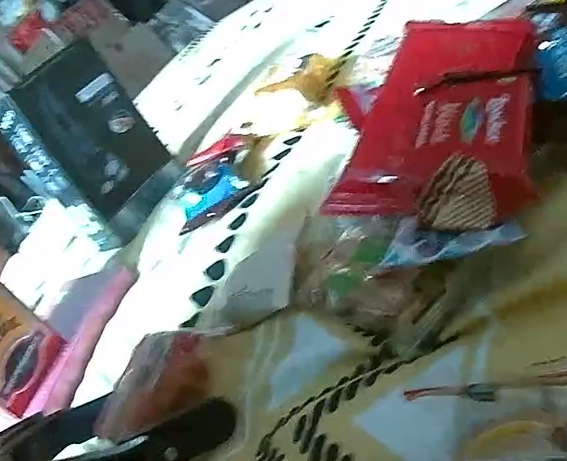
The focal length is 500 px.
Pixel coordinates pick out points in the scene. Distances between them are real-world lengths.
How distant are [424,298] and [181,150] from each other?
1.455ft

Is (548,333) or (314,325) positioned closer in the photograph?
(548,333)

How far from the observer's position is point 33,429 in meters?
0.213

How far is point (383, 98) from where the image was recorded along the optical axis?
20.0 cm

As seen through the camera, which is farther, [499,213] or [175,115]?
[175,115]

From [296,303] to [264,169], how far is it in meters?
0.180

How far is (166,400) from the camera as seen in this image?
20.4 cm

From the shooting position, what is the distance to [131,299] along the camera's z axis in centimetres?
35.5

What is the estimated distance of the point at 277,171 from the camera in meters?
0.340

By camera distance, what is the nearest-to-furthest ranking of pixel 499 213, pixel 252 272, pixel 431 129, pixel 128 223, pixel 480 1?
pixel 499 213, pixel 431 129, pixel 252 272, pixel 480 1, pixel 128 223

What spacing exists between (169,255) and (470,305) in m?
0.256

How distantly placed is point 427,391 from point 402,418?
0.011m

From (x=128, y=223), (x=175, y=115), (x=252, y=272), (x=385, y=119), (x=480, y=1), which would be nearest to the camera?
(x=385, y=119)

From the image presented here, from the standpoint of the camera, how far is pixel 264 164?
372 millimetres

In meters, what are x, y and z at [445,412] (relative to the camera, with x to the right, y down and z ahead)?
(0.043, 0.048, 0.120)

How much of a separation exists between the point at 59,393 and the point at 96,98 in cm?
25.6

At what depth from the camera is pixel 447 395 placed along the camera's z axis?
0.409 ft

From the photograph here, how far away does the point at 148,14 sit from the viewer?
2.114 meters

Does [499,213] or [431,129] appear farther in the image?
[431,129]

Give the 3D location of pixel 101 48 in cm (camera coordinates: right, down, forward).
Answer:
(-78.2, -77.6, 186.4)

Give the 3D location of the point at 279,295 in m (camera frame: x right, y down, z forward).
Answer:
(-0.002, 0.027, 0.205)

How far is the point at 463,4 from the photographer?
391 millimetres

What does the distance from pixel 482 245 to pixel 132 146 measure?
0.389 meters
